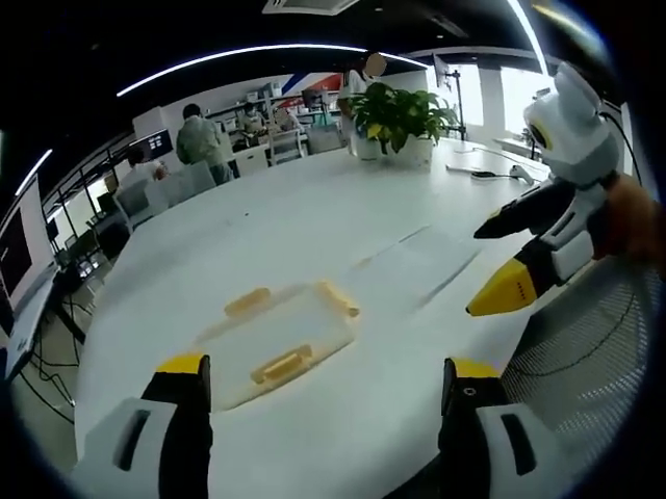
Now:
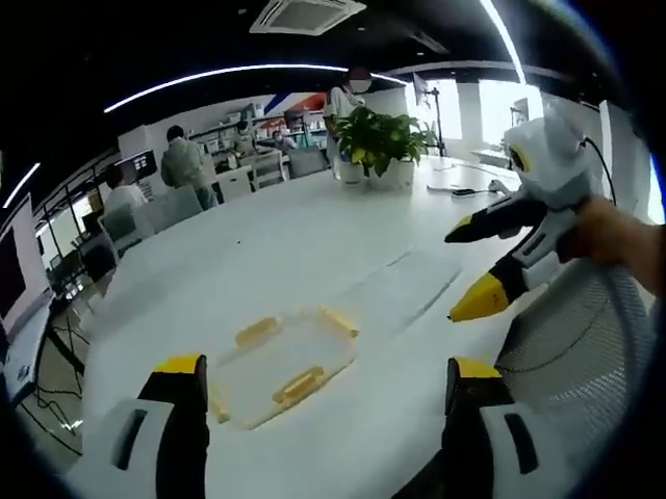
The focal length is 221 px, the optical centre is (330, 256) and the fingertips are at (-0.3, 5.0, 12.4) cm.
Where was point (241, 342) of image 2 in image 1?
[231, 314]
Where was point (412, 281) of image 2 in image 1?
[425, 259]
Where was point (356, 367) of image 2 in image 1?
[353, 349]
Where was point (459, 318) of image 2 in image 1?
[479, 312]
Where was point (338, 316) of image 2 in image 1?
[338, 292]
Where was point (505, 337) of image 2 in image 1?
[522, 332]
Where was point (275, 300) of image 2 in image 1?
[277, 273]
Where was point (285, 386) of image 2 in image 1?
[266, 365]
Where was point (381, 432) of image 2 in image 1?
[372, 427]
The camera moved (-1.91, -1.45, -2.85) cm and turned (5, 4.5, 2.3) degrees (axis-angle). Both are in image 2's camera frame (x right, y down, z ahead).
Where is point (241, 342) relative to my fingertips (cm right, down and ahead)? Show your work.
Same point in image 1: (231, 314)
Lens distortion: large, but it has little effect on this depth
Without the rotation = (231, 314) rotated by (-5, -4.5, -2.3) degrees = (209, 343)
Parallax in x = 209 - 241 = -32 px
Pixels from centre = 209 - 330 = -121 px
Depth = (focal length * move right - pixels from centre * move ahead) / parallax = (221 * (-1.91) - (-121) * (-2.85)) / (-32) = (-422.11 - 344.85) / (-32) = -766.96 / (-32) = 24.0 cm
Right of the camera ~ -10.8 cm
Down from the camera ~ 10.5 cm
Offset = (right, down, depth) - fingertips = (-10.8, 10.5, 24.0) - (-0.3, 5.0, 12.4) = (-10.5, 5.5, 11.6) cm
Between the fingers? no
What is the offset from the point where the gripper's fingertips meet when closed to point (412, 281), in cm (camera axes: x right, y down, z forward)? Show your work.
Same point in image 1: (425, 259)
Lens distortion: small
Without the rotation = (425, 259) rotated by (-5, -4.5, -2.3) degrees = (406, 275)
Parallax in x = 406 - 412 = -6 px, too small to triangulate
Depth by eye ~ 33.7 cm
Right of the camera ~ 13.3 cm
Down from the camera ~ 3.9 cm
Offset = (right, down, depth) - fingertips = (13.3, 3.9, 33.7) - (-0.3, 5.0, 12.4) = (13.6, -1.1, 21.3) cm
Between the fingers? no
